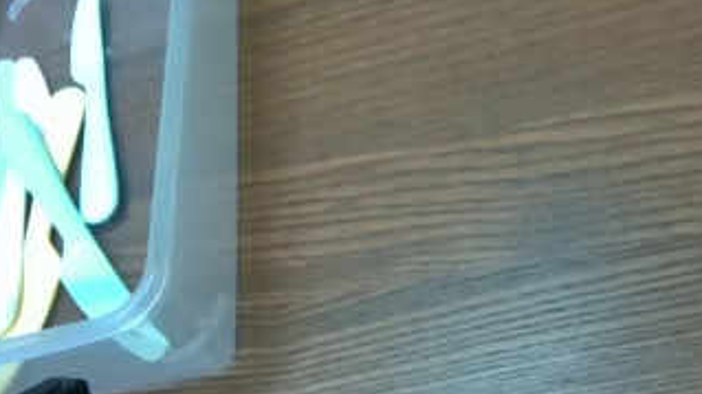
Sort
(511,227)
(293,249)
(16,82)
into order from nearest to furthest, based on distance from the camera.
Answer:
1. (511,227)
2. (293,249)
3. (16,82)

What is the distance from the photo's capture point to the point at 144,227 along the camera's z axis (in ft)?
1.230

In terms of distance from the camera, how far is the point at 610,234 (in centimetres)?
31.0

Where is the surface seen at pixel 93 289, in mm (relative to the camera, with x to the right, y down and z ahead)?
(-120, 43, 354)

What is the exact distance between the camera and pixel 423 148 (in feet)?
1.165

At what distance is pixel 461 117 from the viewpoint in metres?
0.358

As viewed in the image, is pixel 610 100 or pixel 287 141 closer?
pixel 610 100

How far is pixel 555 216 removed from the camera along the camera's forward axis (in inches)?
12.65

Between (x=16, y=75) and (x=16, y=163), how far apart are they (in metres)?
0.077

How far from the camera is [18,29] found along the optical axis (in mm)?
472

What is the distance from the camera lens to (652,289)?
0.294m

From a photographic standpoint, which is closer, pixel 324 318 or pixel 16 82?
pixel 324 318

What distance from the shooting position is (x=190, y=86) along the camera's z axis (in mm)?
298

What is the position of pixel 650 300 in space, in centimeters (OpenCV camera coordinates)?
(12.7, 4.4, 29.2)

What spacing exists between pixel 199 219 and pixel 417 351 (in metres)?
0.107

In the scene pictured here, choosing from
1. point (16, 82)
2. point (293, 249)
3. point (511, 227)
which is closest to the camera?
point (511, 227)

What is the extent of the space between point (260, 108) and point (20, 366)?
0.607 ft

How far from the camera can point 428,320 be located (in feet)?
1.030

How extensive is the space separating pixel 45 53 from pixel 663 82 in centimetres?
36.4

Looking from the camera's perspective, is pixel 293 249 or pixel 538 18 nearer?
pixel 293 249

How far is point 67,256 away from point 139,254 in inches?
1.33

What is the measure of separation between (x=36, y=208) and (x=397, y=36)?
0.692ft

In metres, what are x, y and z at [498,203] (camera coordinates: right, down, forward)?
(0.070, 0.003, 0.331)
